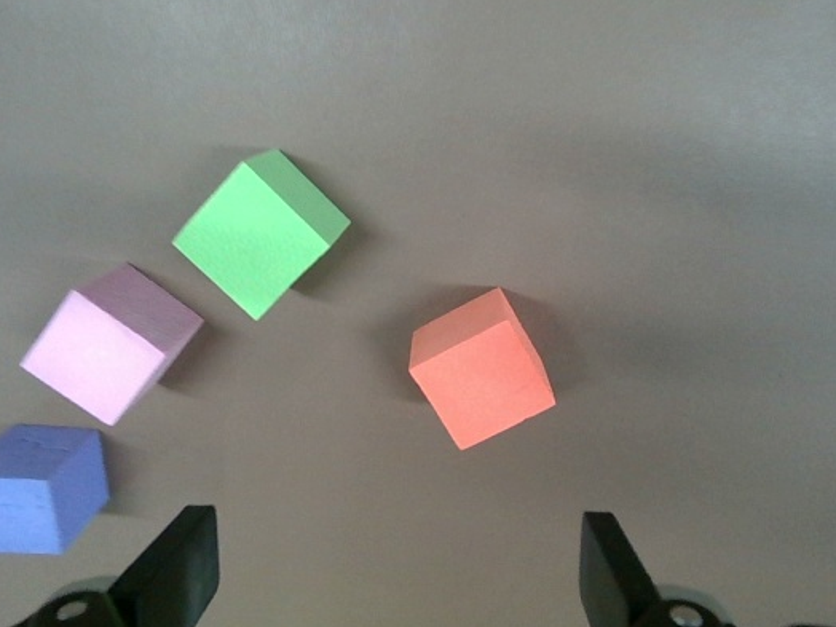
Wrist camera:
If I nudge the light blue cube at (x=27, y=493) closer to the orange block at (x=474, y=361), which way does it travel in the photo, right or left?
right

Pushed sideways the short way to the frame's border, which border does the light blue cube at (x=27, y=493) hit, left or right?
left

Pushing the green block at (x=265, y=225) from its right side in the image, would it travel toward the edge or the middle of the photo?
the edge

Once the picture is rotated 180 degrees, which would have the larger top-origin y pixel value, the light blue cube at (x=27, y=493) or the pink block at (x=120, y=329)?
the pink block

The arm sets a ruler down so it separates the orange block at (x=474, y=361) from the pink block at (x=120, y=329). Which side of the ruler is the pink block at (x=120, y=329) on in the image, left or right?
left

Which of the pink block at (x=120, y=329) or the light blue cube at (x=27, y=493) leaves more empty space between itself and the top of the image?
the light blue cube

